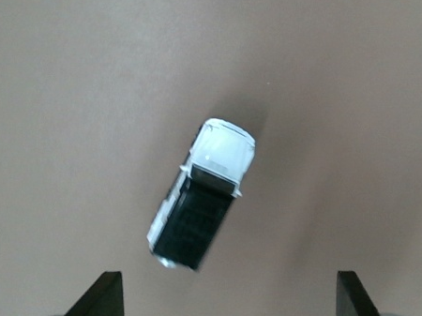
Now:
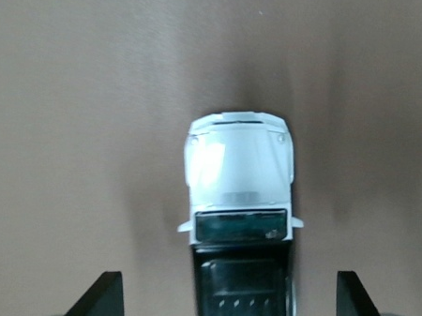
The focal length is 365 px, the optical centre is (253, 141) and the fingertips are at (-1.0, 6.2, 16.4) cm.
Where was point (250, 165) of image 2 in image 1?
[230, 154]
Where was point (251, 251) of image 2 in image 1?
[214, 191]
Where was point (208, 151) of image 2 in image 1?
[213, 136]
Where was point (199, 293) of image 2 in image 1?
[176, 203]
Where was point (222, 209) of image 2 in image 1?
[206, 168]
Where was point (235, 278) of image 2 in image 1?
[200, 203]
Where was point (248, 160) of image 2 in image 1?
[230, 151]
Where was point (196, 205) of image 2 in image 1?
[194, 160]
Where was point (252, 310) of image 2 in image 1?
[199, 224]
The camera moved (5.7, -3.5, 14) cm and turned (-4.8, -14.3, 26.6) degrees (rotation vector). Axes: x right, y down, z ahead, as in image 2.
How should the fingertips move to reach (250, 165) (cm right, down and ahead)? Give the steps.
Same point in image 1: (230, 154)
Lens distortion: small
Corrected for the turn = (230, 154) rotated by (4.8, 14.3, -26.6) degrees = (320, 112)
Disparity in x = 320 − 250 = 70 px
Pixels from centre = 320 − 253 = 67 px
Depth = (focal length × move right − pixels from centre × move ahead) / disparity = (365 × 5.7 − 67 × 14) / 70 = (2080.5 − 938) / 70 = 1142.5 / 70 = 16.3 cm
Right of the camera = (x − centre x) × depth / focal length = (250 − 253) × 16.3 / 365 = -0.1 cm
Down from the camera = (y − centre y) × depth / focal length = (165 − 141) × 16.3 / 365 = 1.1 cm
From the fingertips = (right, down, depth) − fingertips = (-0.1, 1.1, 16.3) − (-1.0, 6.2, 16.4) = (0.9, -5.1, -0.1) cm
Is that point where the fingertips would close? no
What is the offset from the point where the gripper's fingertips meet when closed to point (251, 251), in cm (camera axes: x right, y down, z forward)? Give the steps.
Same point in image 1: (214, 191)
Lens distortion: small
Corrected for the turn = (214, 191) rotated by (4.8, 14.3, -26.6) degrees = (322, 153)
Disparity in y = 153 − 251 = -98 px
Pixels from centre = 153 − 141 = 12 px
Depth = (focal length × move down − pixels from centre × move ahead) / disparity = (365 × (-3.5) − 12 × 14) / (-98) = (-1277.5 − 168) / (-98) = -1445.5 / (-98) = 14.8 cm
Right of the camera = (x − centre x) × depth / focal length = (251 − 253) × 14.8 / 365 = -0.1 cm
Down from the camera = (y − centre y) × depth / focal length = (251 − 141) × 14.8 / 365 = 4.5 cm
From the fingertips = (right, down, depth) − fingertips = (-0.1, 4.5, 14.8) − (-1.0, 6.2, 16.4) = (0.9, -1.7, -1.6) cm
Is that point where the fingertips would close? no
